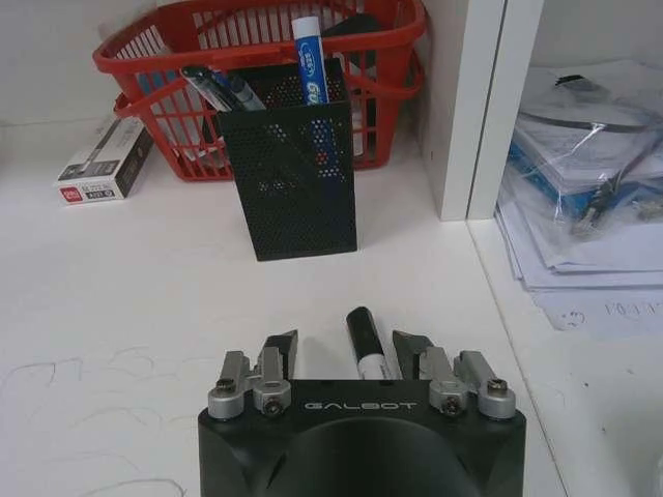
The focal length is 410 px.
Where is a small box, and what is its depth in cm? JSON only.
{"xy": [102, 171], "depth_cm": 36.0}
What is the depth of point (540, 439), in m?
0.185
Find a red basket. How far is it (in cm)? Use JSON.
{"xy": [224, 35], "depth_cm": 42.3}
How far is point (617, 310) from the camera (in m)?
0.231
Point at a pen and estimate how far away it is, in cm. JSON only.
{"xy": [371, 364], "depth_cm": 20.7}
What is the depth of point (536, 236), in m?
0.260
